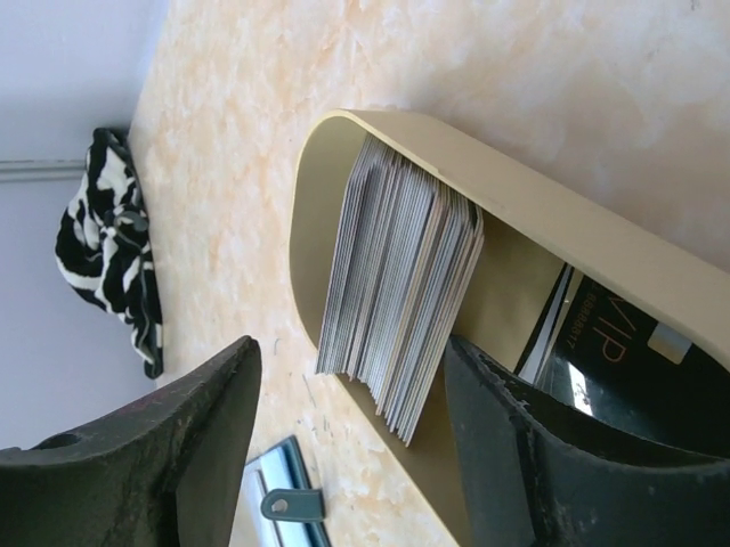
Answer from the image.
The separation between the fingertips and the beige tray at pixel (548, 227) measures 67 millimetres.
